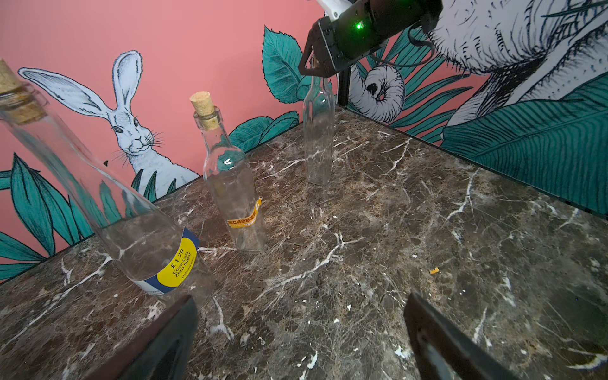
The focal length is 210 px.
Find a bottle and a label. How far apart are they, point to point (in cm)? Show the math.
Bottle: pixel (226, 170), depth ≈ 27.7 cm
Label: pixel (174, 273), depth ≈ 26.6 cm
Gap in the image plane ≈ 13.6 cm
Depth gap = 27.7 - 26.6 = 1.1 cm
Distance = √(gap in the image plane² + depth gap²) = √(13.6² + 1.1²) = 13.6 cm
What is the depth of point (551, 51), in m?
0.408
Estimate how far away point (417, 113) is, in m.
0.658
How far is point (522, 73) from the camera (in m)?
0.450
